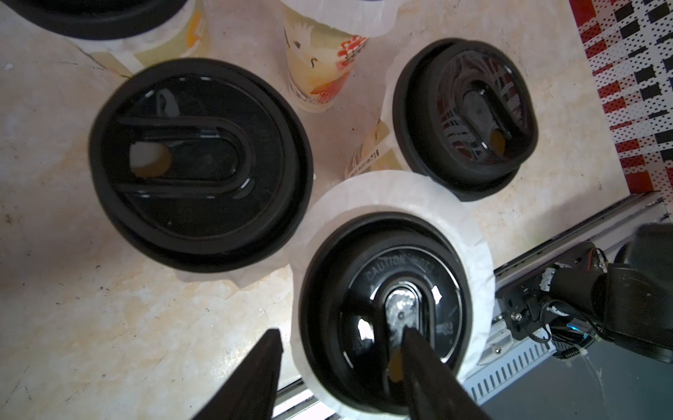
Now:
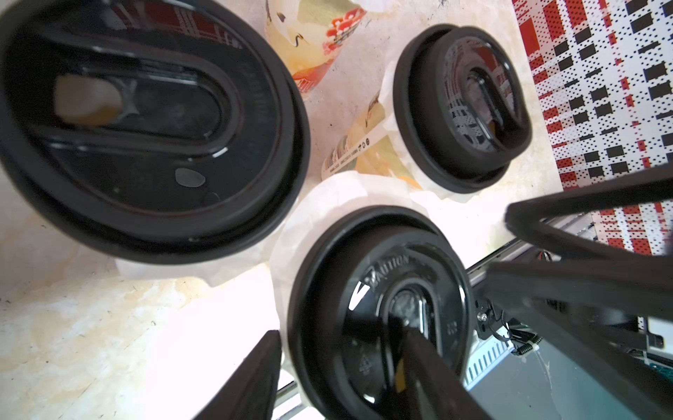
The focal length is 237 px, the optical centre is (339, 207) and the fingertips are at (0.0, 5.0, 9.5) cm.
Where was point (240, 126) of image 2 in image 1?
[252, 167]
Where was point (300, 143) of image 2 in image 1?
[303, 171]
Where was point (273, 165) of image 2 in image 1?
[280, 195]
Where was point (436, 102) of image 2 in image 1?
[429, 121]
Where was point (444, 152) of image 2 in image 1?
[442, 165]
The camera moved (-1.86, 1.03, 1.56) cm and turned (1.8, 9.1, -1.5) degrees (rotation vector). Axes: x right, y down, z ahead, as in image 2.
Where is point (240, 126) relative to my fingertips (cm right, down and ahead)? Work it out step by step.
In image 1: (252, 167)
Lens distortion: small
Without the rotation = (252, 167) rotated by (-1.8, -9.1, 1.5) degrees = (208, 169)
Parallax in y = 169 - 126 = 43 px
Pixels from centre = 169 - 207 = -38 px
Depth = (focal length × move down - pixels from centre × move ahead) / parallax = (237 × 1.03 - (-38) × 1.56) / 43 = (244.11 - (-59.28)) / 43 = 303.39 / 43 = 7.1 cm
Right of the camera = (x - centre x) × depth / focal length = (240 - 339) × 7.1 / 237 = -3.0 cm
Down from the camera = (y - centre y) × depth / focal length = (126 - 207) × 7.1 / 237 = -2.4 cm
Offset = (right, down, depth) - fingertips = (-3.0, -2.4, 7.1) - (0.0, 5.0, 9.5) = (-3.0, -7.4, -2.4) cm
Between the fingers? no
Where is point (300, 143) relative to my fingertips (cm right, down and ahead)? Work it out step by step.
In image 1: (303, 171)
Lens distortion: small
Without the rotation = (303, 171) rotated by (-1.8, -9.1, 1.5) degrees = (264, 176)
Parallax in x = 264 - 300 = -36 px
Pixels from centre = 264 - 339 = -75 px
Depth = (focal length × move right - pixels from centre × move ahead) / parallax = (237 × (-1.86) - (-75) × 1.56) / (-36) = (-440.82 - (-117)) / (-36) = -323.82 / (-36) = 9.0 cm
Right of the camera = (x - centre x) × depth / focal length = (300 - 339) × 9.0 / 237 = -1.5 cm
Down from the camera = (y - centre y) × depth / focal length = (143 - 207) × 9.0 / 237 = -2.4 cm
Offset = (right, down, depth) - fingertips = (-1.5, -2.4, 9.0) - (0.0, 5.0, 9.5) = (-1.5, -7.4, -0.5) cm
Between the fingers? no
